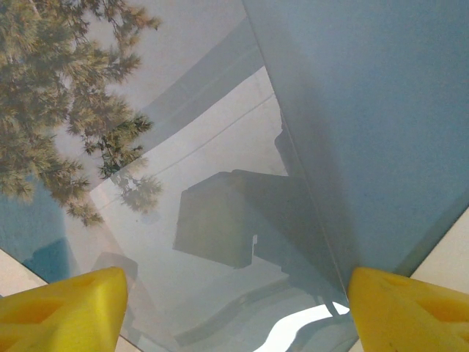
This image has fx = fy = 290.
[INFO] the pine L/R of the gripper: Left.
[INFO] the pine vertical alignment error from the gripper's centerline, hand camera: Up: 0.060 m.
[INFO] the pine forward separation from the jaw tips along the gripper's axis: 0.045 m.
